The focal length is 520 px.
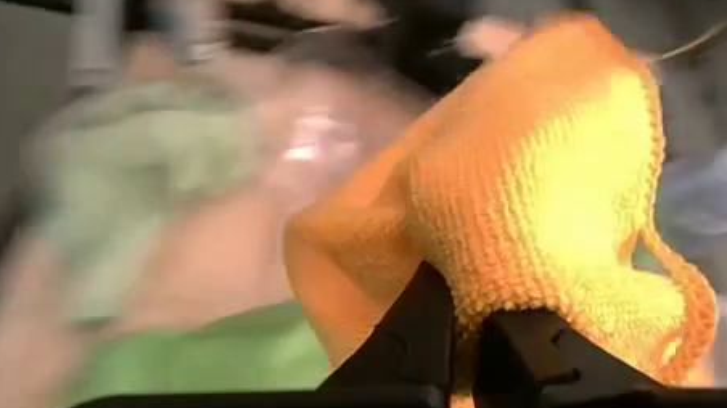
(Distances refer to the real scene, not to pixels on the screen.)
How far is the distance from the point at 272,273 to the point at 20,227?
0.230 meters

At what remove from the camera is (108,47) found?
60.6 centimetres

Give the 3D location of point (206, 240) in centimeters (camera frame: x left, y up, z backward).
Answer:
(15.3, -3.5, -53.2)

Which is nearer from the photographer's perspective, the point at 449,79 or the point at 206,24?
the point at 206,24

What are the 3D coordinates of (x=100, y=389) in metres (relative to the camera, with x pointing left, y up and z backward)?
(0.193, -0.137, -0.405)

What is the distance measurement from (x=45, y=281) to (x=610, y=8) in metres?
2.720

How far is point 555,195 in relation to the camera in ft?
0.320

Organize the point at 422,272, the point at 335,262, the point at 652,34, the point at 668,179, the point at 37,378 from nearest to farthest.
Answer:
1. the point at 422,272
2. the point at 335,262
3. the point at 37,378
4. the point at 668,179
5. the point at 652,34

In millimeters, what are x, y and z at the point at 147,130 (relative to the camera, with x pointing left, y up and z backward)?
(198, 68, -500)

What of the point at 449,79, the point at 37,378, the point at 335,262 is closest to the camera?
the point at 335,262

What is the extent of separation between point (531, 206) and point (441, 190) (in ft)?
0.058

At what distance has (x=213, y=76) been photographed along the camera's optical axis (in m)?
0.619

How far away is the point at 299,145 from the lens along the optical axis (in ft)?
2.031

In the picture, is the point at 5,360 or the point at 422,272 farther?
the point at 5,360

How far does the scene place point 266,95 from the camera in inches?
25.64

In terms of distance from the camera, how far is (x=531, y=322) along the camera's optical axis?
74 millimetres

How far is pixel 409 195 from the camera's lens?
107 mm

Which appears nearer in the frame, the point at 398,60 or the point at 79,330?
the point at 79,330

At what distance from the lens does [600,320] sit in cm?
8.5

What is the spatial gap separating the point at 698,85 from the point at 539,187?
2.721 metres

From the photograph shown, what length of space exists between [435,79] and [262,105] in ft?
0.743

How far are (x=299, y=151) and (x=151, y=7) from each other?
25.1 centimetres

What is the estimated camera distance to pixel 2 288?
475mm
